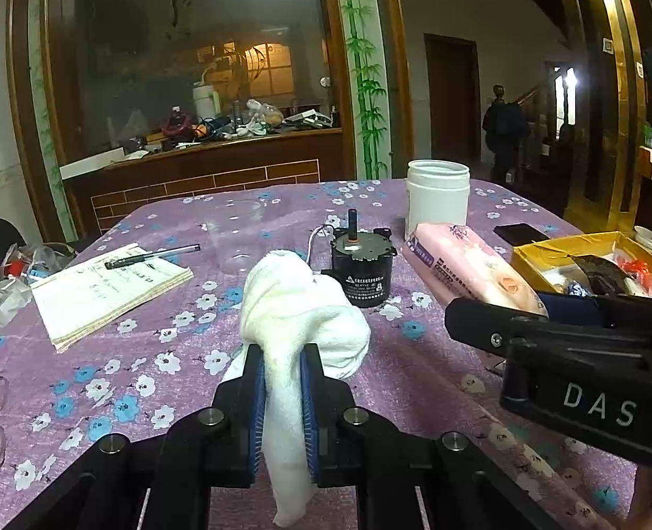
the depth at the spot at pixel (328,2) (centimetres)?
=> That's 95.0 centimetres.
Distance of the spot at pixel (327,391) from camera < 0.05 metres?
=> No.
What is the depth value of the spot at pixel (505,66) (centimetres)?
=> Approximately 385.2 centimetres.
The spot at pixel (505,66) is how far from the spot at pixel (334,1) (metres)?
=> It comes to 4.603 metres.
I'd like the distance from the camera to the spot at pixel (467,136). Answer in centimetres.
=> I'd say 448.6 centimetres.
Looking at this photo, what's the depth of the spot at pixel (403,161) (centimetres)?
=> Its depth is about 130.4 centimetres.
